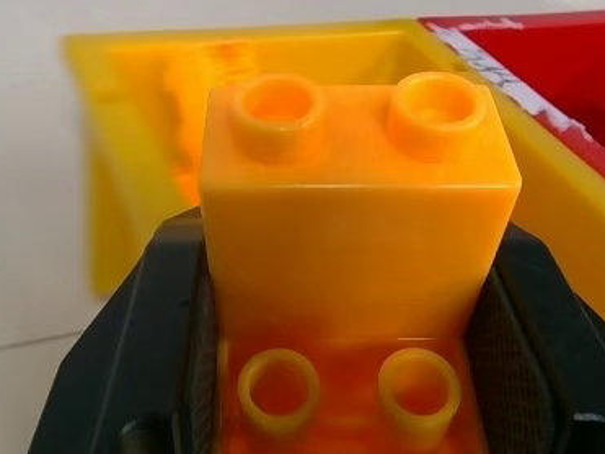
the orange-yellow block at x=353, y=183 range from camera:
2.7 inches
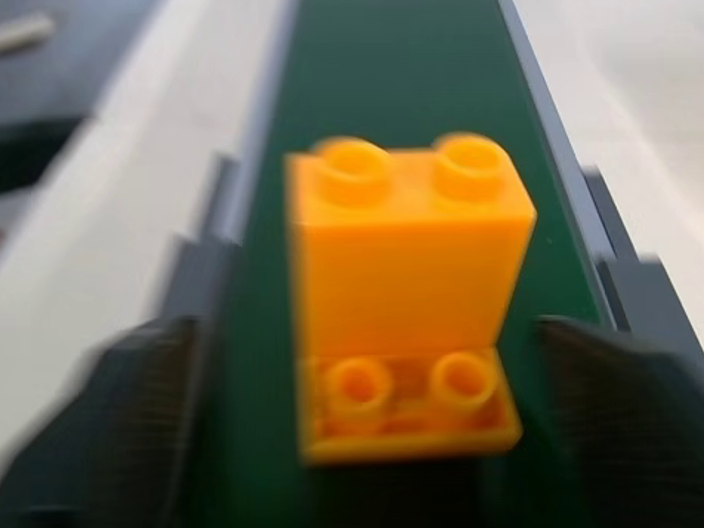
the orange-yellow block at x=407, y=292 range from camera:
3.3 inches
